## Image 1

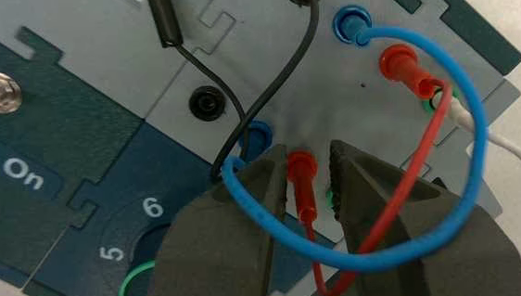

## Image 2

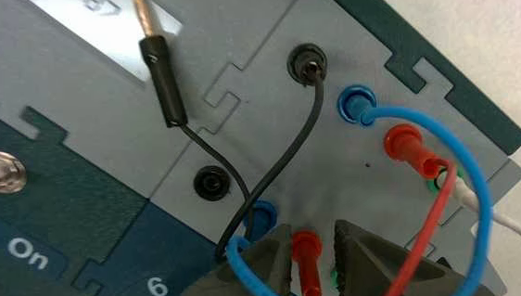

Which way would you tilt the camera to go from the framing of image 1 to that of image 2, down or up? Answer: up
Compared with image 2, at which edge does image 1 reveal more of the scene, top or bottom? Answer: bottom
